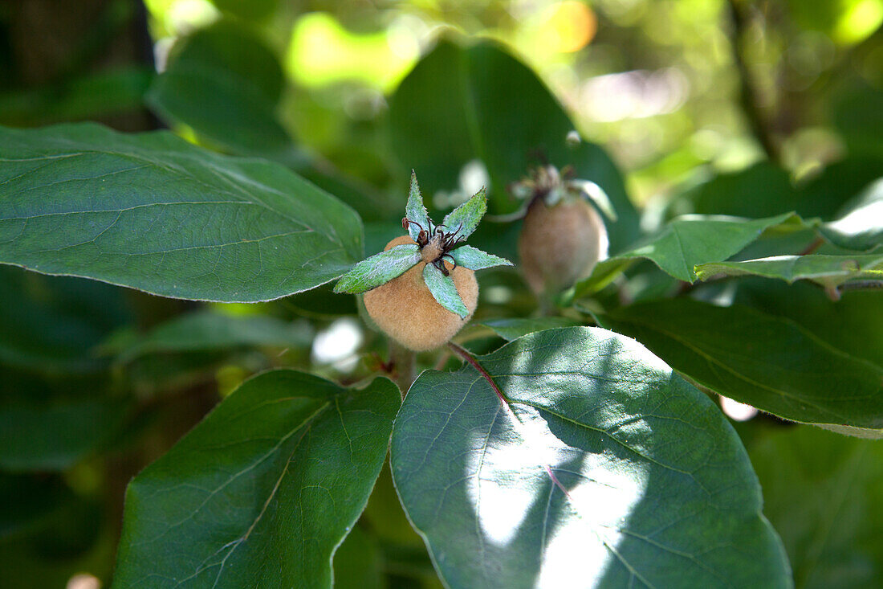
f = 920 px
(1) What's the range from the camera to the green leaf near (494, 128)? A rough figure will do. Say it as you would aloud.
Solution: Eight inches.
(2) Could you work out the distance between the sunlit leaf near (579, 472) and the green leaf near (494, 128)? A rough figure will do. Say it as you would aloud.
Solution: Four inches.
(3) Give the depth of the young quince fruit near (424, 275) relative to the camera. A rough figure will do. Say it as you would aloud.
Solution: Five inches.
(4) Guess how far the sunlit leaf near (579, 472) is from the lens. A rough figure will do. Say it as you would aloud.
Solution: Five inches.
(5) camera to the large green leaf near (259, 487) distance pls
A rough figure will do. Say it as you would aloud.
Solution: Six inches.
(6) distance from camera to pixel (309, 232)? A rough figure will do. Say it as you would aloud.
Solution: Six inches.
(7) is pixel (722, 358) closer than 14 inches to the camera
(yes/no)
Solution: Yes.
